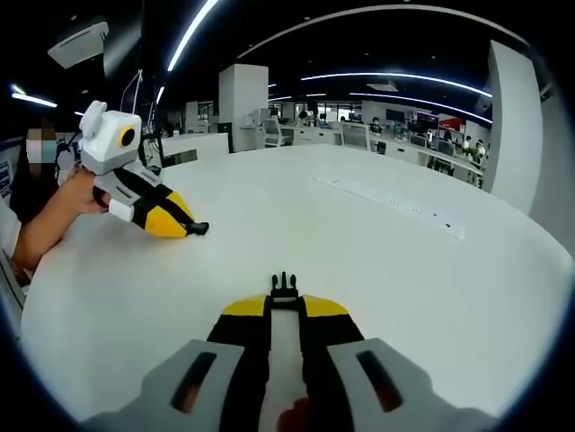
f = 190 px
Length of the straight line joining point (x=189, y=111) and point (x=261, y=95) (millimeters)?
The distance is about 2307 mm.
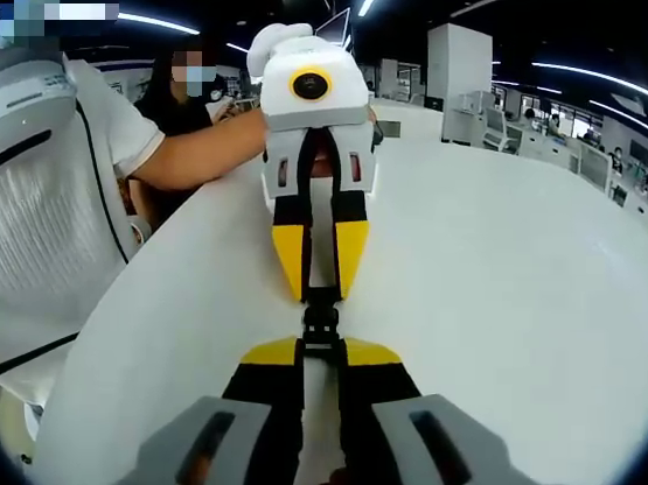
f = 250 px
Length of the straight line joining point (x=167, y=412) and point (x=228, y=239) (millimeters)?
The distance is about 164 mm.
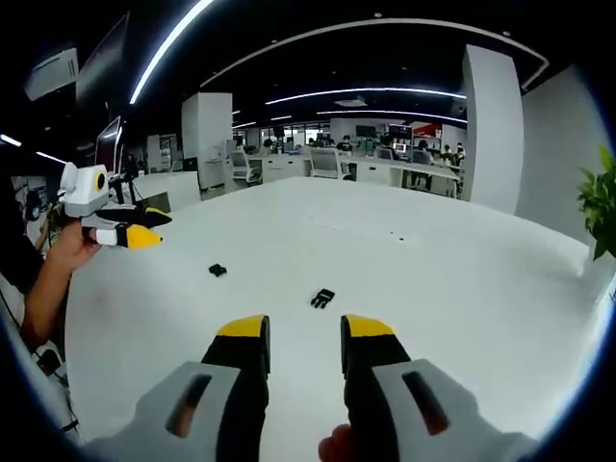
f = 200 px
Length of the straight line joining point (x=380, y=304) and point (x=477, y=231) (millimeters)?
The distance is about 452 mm.
